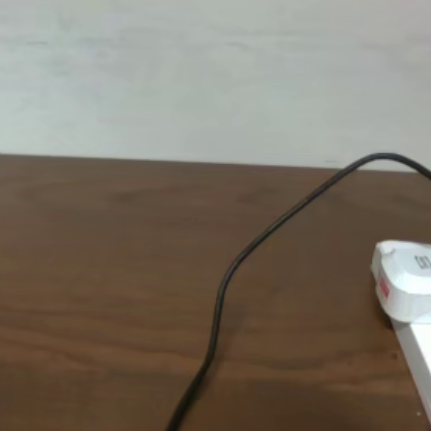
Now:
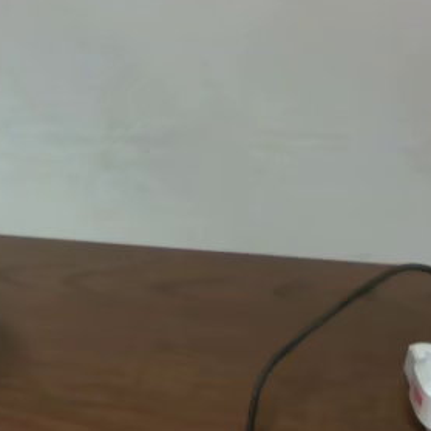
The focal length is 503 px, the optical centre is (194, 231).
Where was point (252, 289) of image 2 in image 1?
[217, 197]
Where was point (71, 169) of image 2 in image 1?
[19, 77]
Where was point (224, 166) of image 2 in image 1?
[184, 68]
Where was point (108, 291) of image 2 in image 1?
[67, 204]
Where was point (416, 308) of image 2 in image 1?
[382, 209]
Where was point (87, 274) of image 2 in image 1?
[43, 189]
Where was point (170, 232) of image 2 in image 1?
[130, 143]
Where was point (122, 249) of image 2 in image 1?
[80, 163]
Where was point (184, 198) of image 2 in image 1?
[143, 106]
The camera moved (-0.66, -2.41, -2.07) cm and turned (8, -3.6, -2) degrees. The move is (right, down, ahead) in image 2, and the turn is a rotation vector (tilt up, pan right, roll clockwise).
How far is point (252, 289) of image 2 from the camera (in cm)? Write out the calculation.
Match in image 1: (217, 197)
Lens distortion: small
Without the rotation = (217, 197) rotated by (-8, 3.6, 2) degrees = (249, 269)
Parallax in y = 269 − 289 = -20 px
Pixels from centre = 269 − 231 = 38 px
Depth = (focal length × move down − pixels from centre × move ahead) / parallax = (503 × (-2.41) − 38 × (-2.07)) / (-20) = (-1212.23 − (-78.66)) / (-20) = -1133.57 / (-20) = 56.7 cm
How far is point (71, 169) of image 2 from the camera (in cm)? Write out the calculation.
Match in image 1: (19, 77)
Lens distortion: small
Without the rotation = (19, 77) rotated by (-8, 3.6, 2) degrees = (63, 148)
Parallax in y = 148 − 169 = -21 px
Pixels from centre = 148 − 231 = -83 px
Depth = (focal length × move down − pixels from centre × move ahead) / parallax = (503 × (-2.41) − (-83) × (-2.07)) / (-21) = (-1212.23 − 171.81) / (-21) = -1384.04 / (-21) = 65.9 cm
